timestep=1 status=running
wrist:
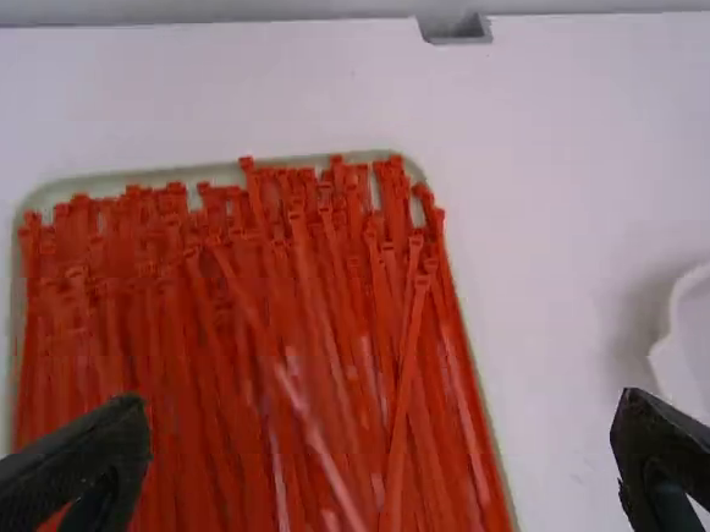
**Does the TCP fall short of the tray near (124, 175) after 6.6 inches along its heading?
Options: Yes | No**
Yes

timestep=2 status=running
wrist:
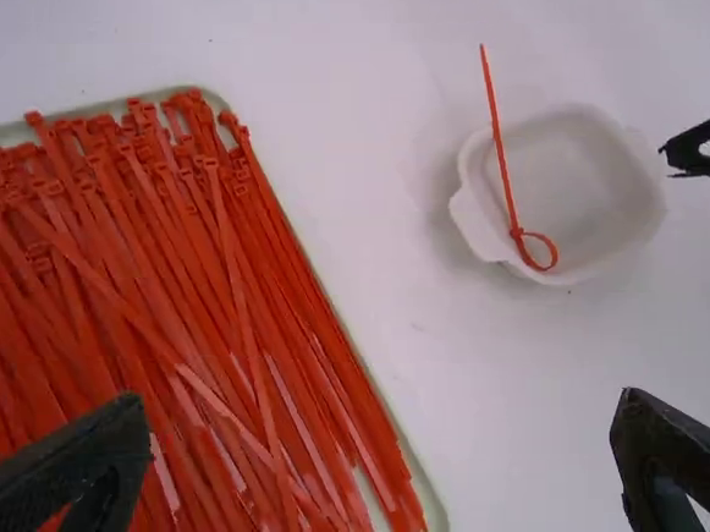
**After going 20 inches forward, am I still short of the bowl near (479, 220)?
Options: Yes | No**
No

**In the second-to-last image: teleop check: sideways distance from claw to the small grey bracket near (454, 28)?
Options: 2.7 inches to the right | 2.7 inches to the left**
2.7 inches to the right

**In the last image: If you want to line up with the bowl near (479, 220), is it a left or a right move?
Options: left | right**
right

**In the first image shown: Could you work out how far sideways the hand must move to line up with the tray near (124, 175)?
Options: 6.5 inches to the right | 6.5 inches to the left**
6.5 inches to the left

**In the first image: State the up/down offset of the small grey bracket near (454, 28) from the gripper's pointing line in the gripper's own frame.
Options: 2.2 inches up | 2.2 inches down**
2.2 inches up

